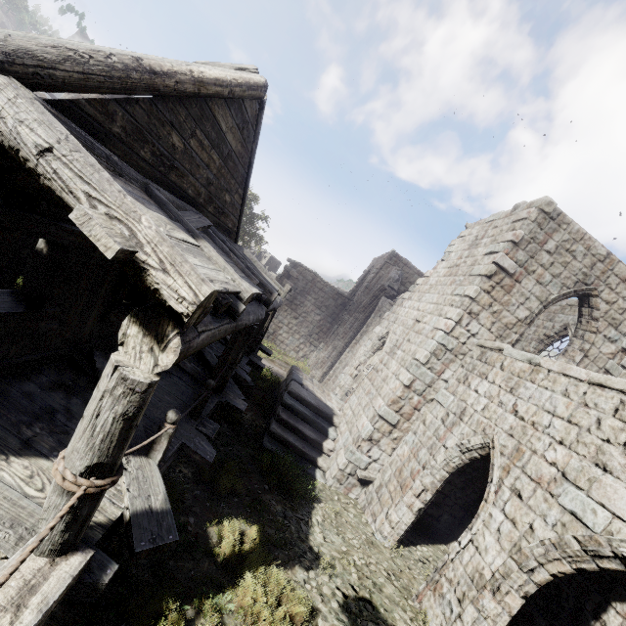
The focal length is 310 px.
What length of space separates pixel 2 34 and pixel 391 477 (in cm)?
1089

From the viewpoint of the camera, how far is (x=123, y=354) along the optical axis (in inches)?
106

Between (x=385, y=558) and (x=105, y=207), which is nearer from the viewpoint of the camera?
(x=105, y=207)

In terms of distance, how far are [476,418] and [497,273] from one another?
445cm

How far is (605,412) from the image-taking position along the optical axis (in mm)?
5379

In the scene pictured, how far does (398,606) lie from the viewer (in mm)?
5812

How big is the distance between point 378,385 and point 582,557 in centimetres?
688

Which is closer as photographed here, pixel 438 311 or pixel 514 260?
pixel 514 260

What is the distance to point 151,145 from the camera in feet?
15.7

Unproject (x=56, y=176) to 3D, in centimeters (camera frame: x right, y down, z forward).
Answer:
(-202, -107, 246)

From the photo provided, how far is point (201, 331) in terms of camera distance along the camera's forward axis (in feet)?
11.0

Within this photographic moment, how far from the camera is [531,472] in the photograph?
5.82 metres

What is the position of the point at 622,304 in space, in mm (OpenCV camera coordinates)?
(9674, -260, 9781)

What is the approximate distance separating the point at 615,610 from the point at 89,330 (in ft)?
36.7

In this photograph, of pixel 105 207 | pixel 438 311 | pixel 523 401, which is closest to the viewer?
pixel 105 207

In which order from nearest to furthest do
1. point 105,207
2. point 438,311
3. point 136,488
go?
point 105,207
point 136,488
point 438,311

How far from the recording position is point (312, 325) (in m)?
23.9

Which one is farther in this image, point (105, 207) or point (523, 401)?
point (523, 401)

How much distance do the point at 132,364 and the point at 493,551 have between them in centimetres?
669

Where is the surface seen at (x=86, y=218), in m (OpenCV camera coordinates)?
(-1.62, -0.68, 2.24)

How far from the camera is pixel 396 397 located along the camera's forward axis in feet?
31.8

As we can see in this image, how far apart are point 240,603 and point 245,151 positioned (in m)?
8.47

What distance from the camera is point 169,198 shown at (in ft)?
17.8
